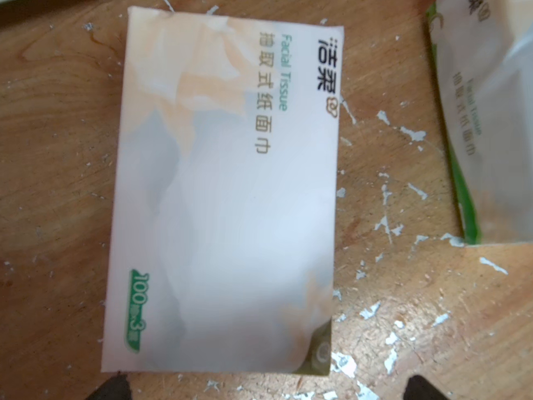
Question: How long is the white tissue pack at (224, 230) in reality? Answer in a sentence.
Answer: My estimate is 12.3 centimeters.

